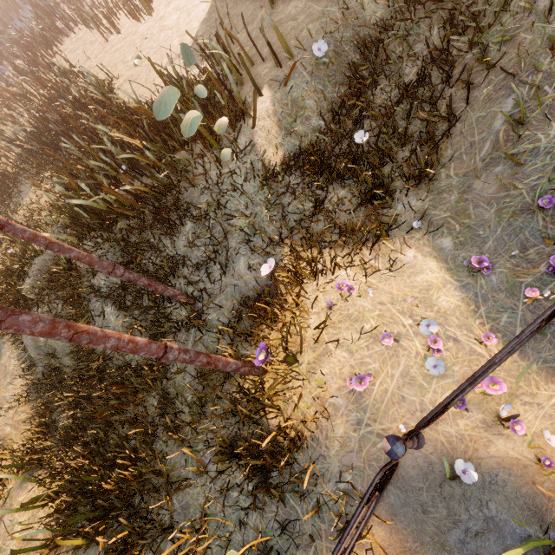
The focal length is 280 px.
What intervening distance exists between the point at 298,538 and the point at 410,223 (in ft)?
14.1

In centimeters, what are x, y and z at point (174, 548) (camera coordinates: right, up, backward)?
(-136, -358, -366)

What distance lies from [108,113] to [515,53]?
12.0 metres

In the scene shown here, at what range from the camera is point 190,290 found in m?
5.46

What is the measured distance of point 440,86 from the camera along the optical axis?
412 cm

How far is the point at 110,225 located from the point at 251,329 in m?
4.31

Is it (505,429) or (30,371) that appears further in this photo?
(30,371)

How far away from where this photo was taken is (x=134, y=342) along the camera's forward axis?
2539 mm

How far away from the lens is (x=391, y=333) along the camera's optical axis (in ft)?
11.0

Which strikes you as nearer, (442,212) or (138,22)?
(442,212)

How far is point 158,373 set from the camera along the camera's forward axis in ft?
17.3

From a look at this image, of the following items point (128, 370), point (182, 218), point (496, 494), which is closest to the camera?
point (496, 494)

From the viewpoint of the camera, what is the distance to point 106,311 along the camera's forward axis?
19.7 ft

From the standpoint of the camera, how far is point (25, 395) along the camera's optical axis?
7953 mm

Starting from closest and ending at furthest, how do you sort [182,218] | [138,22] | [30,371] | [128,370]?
[182,218] → [128,370] → [30,371] → [138,22]

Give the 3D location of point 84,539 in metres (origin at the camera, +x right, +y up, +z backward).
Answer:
(-3.09, -4.20, -4.45)

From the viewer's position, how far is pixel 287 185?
4840 millimetres

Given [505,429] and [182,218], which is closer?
[505,429]

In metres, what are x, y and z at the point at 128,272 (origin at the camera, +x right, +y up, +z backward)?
(-2.33, 0.07, -4.34)

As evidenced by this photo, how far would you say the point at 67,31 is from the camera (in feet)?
50.4

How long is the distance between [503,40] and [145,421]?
8.11 m

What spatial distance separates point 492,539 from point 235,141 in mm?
5946

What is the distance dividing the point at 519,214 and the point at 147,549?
21.6 feet
